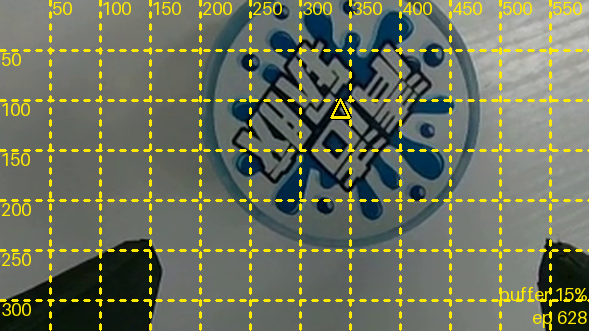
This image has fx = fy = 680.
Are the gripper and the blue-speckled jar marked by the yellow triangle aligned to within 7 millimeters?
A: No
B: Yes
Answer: A
